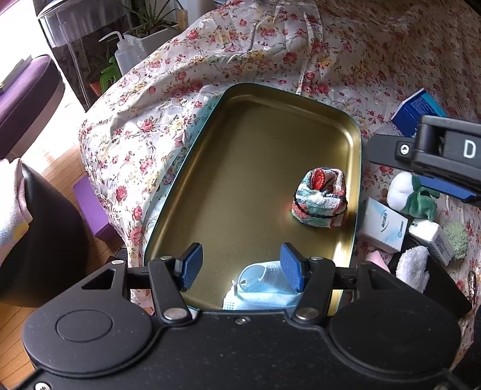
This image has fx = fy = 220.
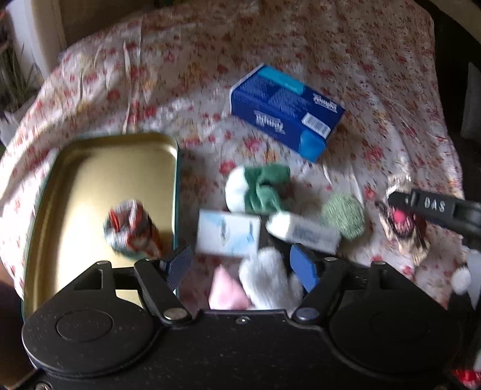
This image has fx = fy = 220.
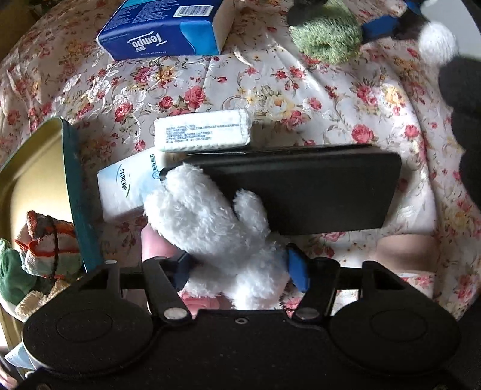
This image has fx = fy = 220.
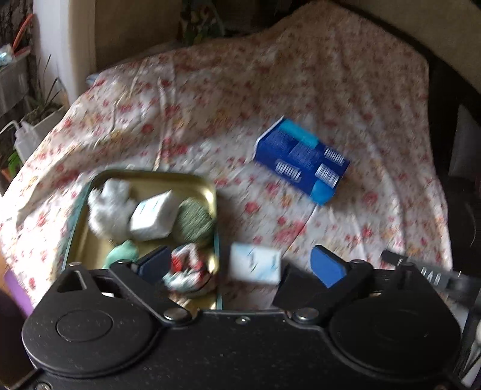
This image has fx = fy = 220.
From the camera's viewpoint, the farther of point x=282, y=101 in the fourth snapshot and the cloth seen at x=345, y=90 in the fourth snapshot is the cloth seen at x=345, y=90 in the fourth snapshot.
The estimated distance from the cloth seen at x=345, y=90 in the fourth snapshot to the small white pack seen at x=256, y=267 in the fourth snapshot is 26.5 inches.
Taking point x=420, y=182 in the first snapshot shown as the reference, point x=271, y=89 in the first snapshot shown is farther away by 2.6 inches.
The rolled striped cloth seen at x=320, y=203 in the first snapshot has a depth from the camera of 7.9 inches.
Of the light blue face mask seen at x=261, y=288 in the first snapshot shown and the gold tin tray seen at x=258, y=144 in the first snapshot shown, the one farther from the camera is the gold tin tray.
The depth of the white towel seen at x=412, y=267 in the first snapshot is 7.4 inches.
